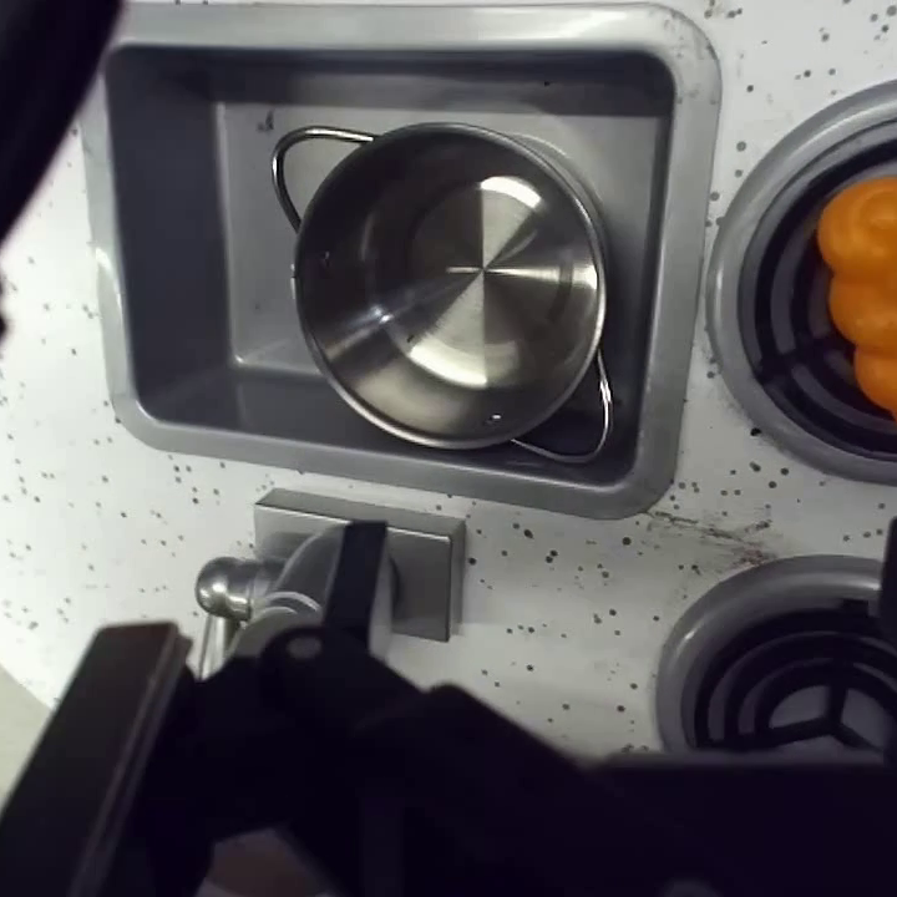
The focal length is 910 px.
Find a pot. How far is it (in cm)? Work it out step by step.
Pixel: (449, 272)
Opposite edges: (436, 123), (446, 447)
Size in pixels = √((446 − 436)² + (447 − 123)²) = 324 px
Real size ≈ 12.4 cm
Distance from the camera = focal length × real size / size in pixels = 910 × 12.4 / 324 = 34.8 cm
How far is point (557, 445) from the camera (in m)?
0.372
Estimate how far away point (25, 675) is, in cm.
49.9
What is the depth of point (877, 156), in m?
0.282
